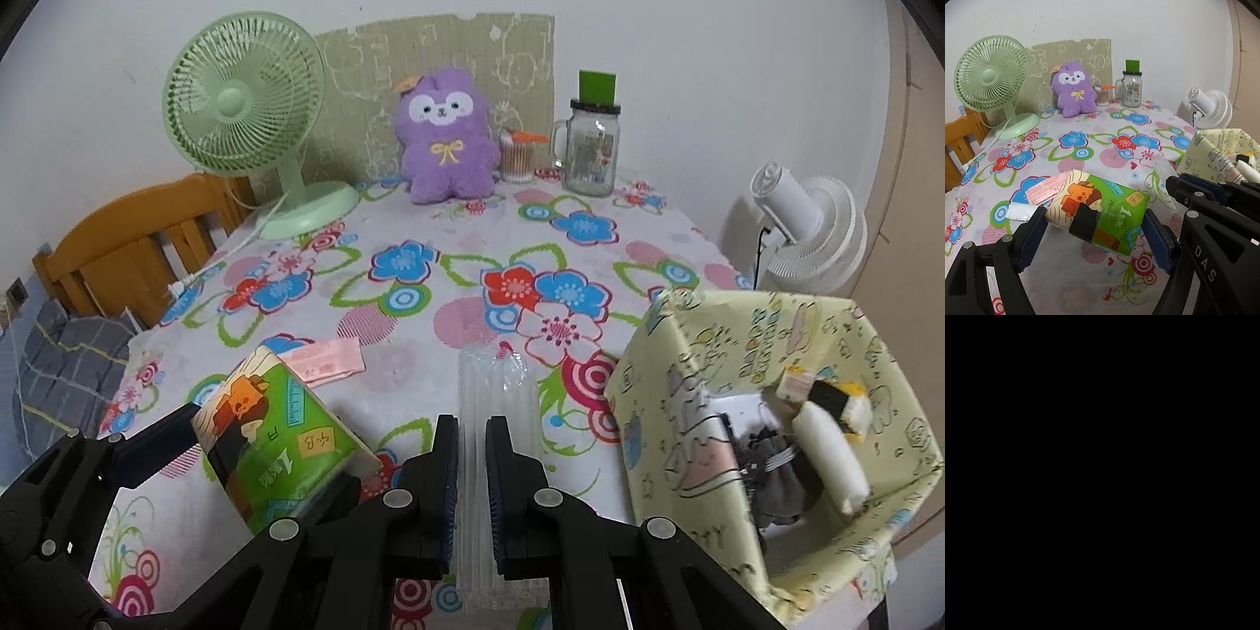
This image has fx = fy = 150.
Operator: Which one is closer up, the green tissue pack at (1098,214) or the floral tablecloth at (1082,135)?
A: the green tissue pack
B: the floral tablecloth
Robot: A
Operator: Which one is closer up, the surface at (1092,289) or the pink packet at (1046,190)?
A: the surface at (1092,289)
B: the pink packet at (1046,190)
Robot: A
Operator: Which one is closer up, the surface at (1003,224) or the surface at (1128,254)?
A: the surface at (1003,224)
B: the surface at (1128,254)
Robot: B
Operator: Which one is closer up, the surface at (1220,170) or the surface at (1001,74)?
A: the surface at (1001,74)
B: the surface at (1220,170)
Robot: B
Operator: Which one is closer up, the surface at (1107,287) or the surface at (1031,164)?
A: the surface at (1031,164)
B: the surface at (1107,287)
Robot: B
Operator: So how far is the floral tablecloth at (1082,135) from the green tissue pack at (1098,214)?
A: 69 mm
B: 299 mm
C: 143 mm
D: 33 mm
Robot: B
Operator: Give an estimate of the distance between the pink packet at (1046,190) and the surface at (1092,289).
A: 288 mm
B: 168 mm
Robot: B
